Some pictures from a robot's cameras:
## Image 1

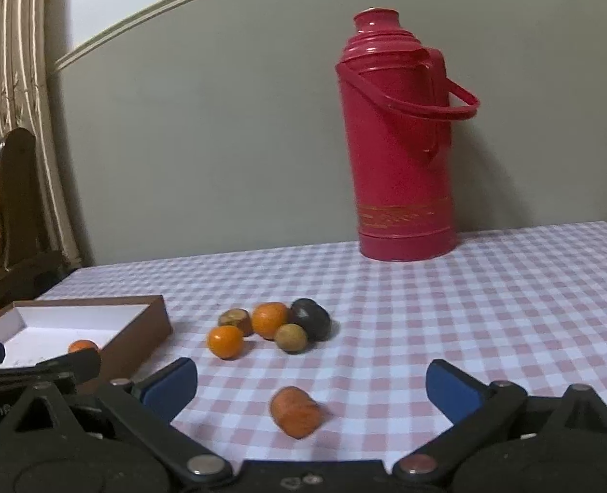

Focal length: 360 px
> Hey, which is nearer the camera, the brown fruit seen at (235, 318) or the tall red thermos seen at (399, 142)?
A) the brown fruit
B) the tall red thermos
A
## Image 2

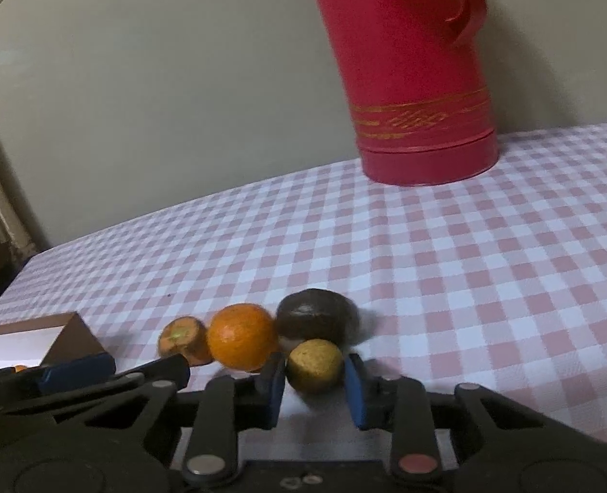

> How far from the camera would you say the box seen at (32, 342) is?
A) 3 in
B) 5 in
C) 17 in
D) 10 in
D
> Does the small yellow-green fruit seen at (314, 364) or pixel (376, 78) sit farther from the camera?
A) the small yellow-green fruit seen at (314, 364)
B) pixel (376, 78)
B
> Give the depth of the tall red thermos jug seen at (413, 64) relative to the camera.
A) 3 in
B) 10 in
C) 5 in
B
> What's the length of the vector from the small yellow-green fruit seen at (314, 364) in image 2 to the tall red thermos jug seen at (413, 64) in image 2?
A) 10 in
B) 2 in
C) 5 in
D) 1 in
A
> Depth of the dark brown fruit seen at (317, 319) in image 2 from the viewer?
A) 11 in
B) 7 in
B
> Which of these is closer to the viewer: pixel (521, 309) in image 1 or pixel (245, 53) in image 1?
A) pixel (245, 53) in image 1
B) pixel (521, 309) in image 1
B
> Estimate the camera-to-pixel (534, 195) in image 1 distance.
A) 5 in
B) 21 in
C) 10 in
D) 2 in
B
